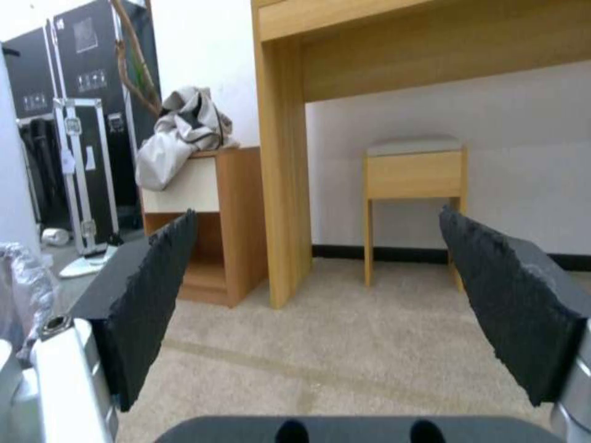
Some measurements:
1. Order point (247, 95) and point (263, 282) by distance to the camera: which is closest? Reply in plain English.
Point (263, 282) is the nearer one.
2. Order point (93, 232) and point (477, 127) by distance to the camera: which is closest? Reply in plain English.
Point (477, 127) is the nearer one.
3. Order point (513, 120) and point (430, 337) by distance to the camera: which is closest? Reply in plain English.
Point (430, 337) is the nearer one.
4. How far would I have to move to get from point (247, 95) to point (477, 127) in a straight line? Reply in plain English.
It's about 1053 millimeters.
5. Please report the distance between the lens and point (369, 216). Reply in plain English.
1122 millimeters.
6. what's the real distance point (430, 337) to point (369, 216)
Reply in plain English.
I'd say 398 millimeters.
